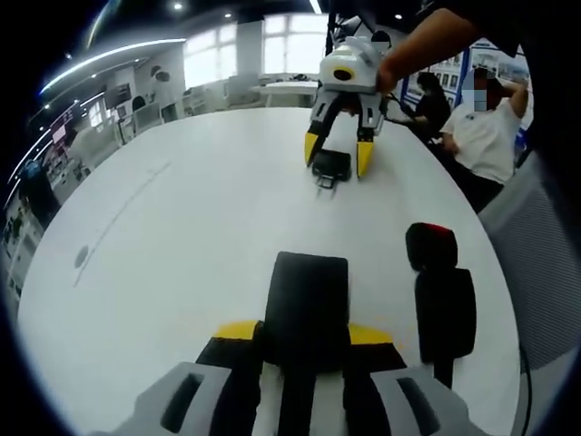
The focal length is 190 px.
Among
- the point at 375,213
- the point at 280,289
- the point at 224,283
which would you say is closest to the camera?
the point at 280,289

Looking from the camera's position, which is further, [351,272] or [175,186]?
[175,186]

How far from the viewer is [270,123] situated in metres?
0.443

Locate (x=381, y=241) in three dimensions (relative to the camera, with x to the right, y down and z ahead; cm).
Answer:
(8.4, 0.7, 18.0)

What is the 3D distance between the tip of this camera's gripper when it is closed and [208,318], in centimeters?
7.1

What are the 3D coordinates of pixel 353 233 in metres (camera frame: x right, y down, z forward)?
(0.055, -0.001, 0.185)

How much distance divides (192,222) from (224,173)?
107 millimetres

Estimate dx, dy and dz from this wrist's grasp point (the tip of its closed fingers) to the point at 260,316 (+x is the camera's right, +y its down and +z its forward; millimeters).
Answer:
(-31, 1, 13)

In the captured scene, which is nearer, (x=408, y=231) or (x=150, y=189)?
(x=408, y=231)

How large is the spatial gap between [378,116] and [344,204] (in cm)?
14.2

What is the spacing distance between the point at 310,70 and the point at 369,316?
455.1 centimetres

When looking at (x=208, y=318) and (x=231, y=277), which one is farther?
(x=231, y=277)

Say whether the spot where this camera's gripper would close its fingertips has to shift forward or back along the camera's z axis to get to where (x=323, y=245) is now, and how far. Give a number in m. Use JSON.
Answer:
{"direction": "forward", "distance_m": 0.059}

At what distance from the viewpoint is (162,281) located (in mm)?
140

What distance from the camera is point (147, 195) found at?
230 mm

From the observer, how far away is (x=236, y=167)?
27.2 centimetres

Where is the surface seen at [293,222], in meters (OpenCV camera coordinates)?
(-0.004, -0.013, 0.194)

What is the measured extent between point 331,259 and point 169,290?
0.452 feet

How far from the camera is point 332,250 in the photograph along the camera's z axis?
6.74 inches

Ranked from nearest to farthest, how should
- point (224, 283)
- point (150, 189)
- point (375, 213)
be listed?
point (224, 283)
point (375, 213)
point (150, 189)

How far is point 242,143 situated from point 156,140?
1.258 feet

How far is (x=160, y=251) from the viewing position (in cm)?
16.2

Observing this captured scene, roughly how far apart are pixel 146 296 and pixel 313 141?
0.278 metres

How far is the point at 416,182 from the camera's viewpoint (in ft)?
0.877

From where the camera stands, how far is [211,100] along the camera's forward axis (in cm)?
317.1

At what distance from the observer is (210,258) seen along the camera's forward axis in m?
0.161

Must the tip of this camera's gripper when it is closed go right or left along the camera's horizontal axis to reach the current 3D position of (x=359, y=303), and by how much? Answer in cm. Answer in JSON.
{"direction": "right", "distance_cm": 4.4}
